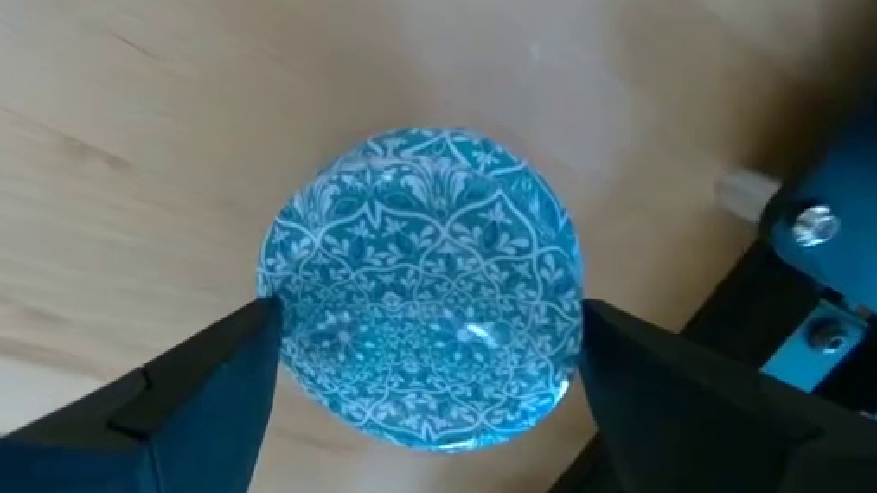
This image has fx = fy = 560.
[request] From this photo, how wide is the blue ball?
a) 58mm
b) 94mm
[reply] a
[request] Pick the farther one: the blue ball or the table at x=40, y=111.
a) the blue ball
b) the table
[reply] b
